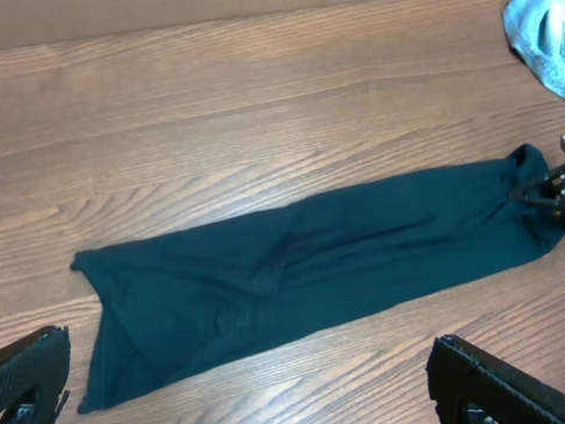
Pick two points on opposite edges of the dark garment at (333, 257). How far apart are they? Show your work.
Physical size ≈ 58.8 cm
Endpoints: (100, 328), (515, 202)
Size in pixels = √((515 − 100)² + (328 − 202)²) = 434 px
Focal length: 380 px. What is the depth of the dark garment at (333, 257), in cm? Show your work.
Depth = focal length × physical size / size in pixels = 380 × 58.8 / 434 = 51.5 cm
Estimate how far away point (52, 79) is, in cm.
53.9
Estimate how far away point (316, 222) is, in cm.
51.6
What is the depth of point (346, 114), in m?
0.584
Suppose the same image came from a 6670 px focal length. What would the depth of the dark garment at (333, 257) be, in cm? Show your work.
Depth = focal length × physical size / size in pixels = 6670 × 58.8 / 434 = 903.7 cm
